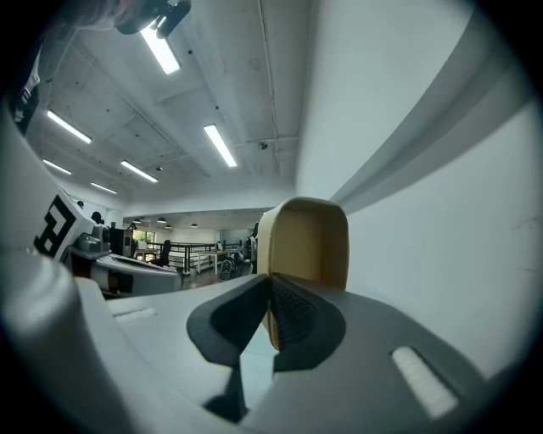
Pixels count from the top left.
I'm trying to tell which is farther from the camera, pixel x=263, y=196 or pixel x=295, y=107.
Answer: Pixel x=263, y=196.
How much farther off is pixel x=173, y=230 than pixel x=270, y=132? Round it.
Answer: 2.9 meters.
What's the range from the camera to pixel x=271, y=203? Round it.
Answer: 3.8 meters.
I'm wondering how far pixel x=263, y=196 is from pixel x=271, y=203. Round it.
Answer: 0.3 meters.
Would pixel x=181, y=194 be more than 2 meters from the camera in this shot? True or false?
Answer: True.
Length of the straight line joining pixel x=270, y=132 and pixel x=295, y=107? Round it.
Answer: 0.8 meters.
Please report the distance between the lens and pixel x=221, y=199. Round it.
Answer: 3.9 meters.
